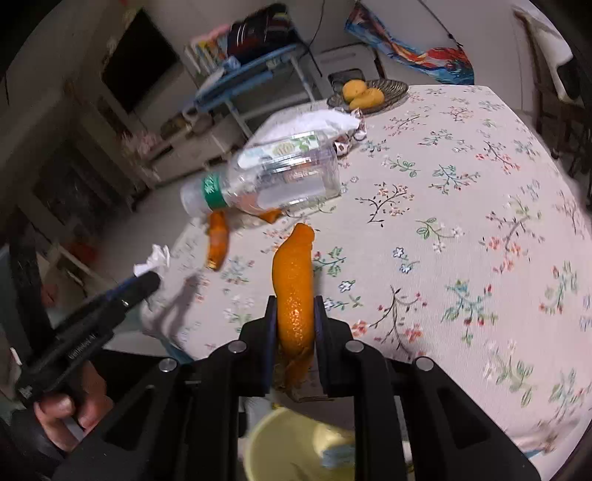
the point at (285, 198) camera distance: 22.1 centimeters.
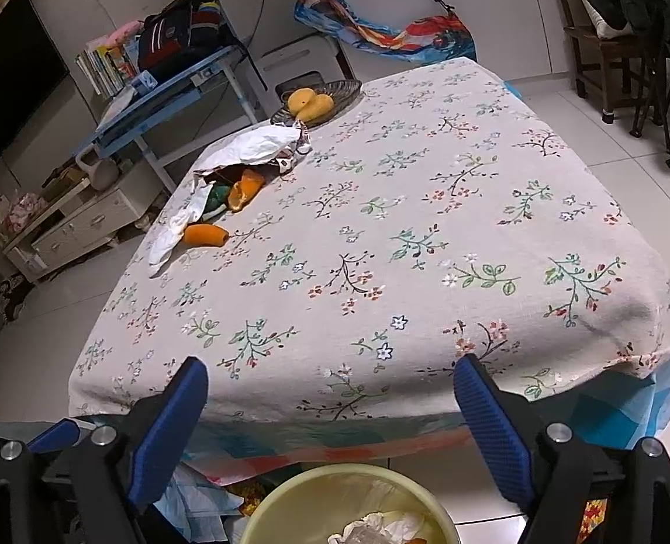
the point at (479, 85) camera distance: 38.3 centimeters.
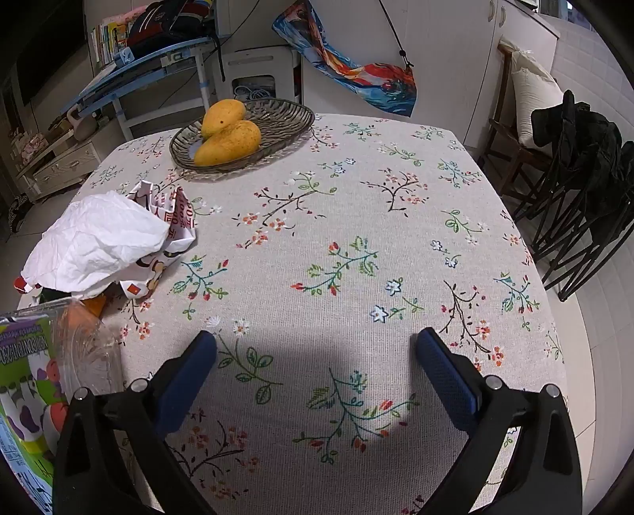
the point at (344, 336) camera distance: 11.2 centimeters.
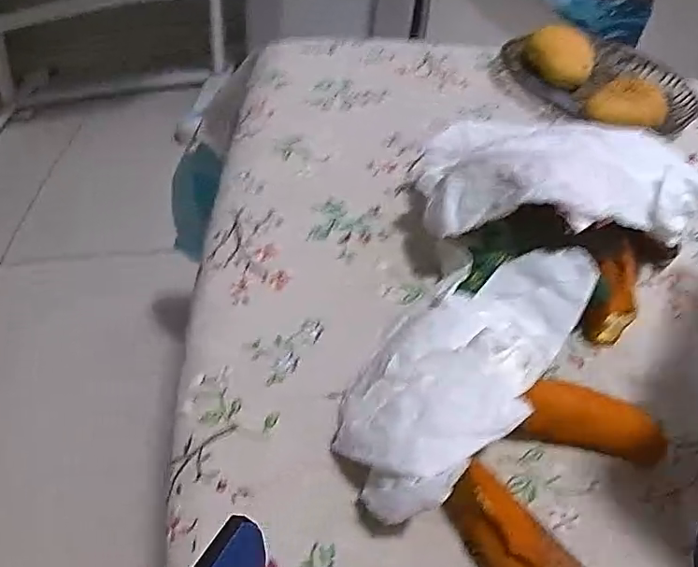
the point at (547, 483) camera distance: 18.1 centimeters.
